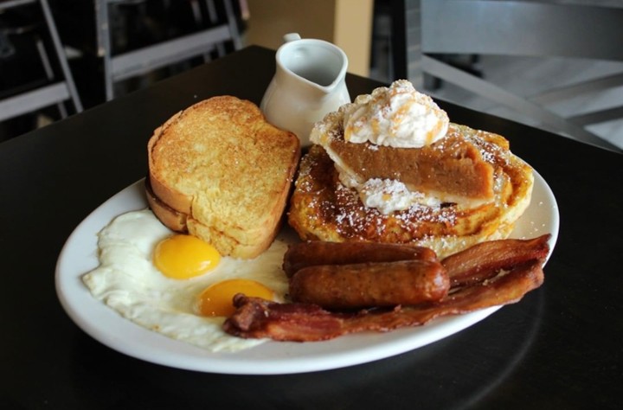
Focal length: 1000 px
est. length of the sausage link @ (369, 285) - 3.7 in
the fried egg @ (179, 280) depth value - 25.1 in
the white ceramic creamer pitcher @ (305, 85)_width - 2.4 in
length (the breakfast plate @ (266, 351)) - 11.0 in
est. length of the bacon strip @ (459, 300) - 7.4 in
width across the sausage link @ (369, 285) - 1.0 in
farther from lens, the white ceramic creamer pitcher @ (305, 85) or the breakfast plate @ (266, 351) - the white ceramic creamer pitcher
